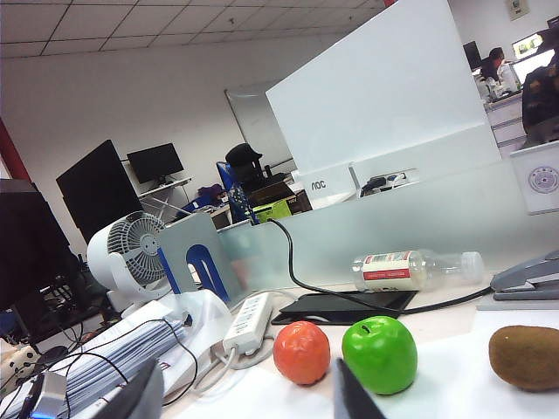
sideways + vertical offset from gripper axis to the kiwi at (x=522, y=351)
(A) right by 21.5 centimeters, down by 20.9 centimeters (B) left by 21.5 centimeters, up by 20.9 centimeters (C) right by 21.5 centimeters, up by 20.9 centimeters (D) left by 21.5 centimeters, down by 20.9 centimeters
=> A
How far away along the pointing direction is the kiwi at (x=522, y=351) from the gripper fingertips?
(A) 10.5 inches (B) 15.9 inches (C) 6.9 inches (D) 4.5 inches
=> C
